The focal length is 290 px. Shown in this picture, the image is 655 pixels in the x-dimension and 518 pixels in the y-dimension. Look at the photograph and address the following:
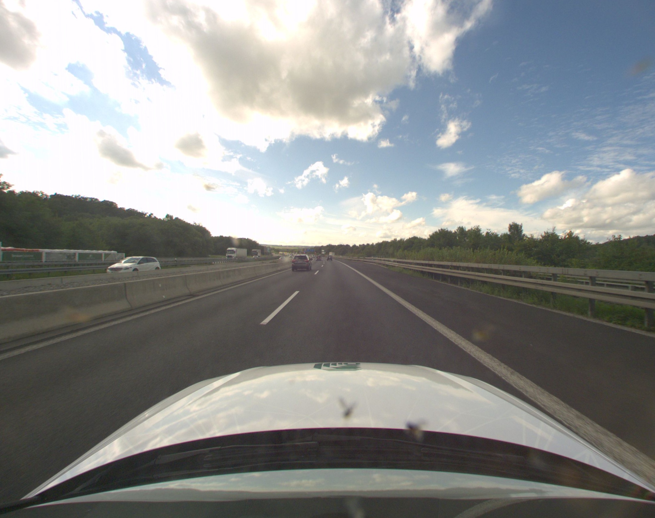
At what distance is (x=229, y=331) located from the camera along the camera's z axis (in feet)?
19.6

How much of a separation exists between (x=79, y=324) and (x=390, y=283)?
12.4m

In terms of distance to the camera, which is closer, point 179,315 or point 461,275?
point 179,315

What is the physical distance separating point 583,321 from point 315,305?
6601mm

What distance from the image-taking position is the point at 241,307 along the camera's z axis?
349 inches

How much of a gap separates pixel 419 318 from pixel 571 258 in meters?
34.4

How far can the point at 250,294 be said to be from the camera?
11606 millimetres

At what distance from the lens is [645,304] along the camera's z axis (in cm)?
571

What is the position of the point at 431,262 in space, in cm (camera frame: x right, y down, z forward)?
(722, 20, 1961)

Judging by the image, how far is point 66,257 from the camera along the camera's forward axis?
93.7 ft

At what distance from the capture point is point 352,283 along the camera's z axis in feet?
50.9

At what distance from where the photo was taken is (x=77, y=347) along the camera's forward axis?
5.13 meters

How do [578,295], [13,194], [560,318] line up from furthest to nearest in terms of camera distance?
1. [13,194]
2. [578,295]
3. [560,318]

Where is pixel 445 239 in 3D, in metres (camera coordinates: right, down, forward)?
(28.29, -4.64, 67.43)

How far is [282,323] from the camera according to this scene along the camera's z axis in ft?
21.6

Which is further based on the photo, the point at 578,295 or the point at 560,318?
the point at 578,295

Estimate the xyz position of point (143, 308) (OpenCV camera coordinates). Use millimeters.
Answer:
(-5734, 1517, 9077)

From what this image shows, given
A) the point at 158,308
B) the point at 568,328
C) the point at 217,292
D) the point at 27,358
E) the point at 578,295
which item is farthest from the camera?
the point at 217,292

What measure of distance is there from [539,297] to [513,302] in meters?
1.45

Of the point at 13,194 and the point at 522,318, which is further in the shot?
the point at 13,194

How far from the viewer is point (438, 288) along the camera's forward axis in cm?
1246

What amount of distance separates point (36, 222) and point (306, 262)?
39.6 metres

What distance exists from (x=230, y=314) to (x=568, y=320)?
26.4ft
